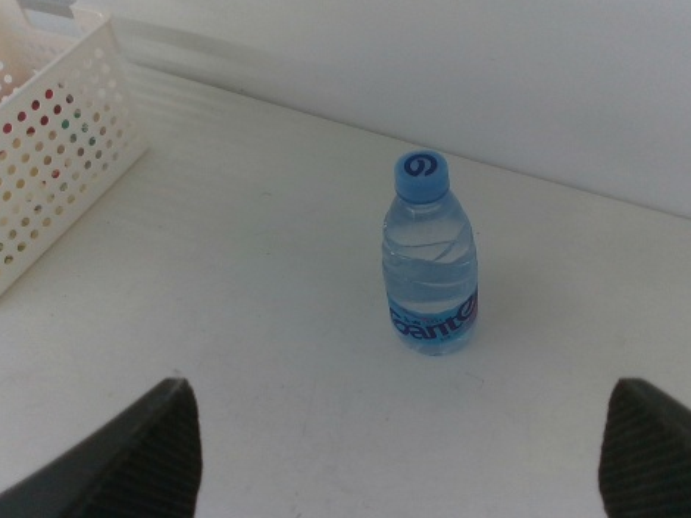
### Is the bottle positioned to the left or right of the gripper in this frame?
right

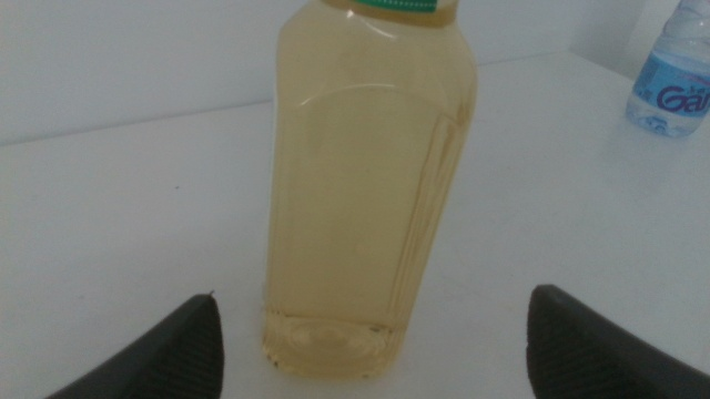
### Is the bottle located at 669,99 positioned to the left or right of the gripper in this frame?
right

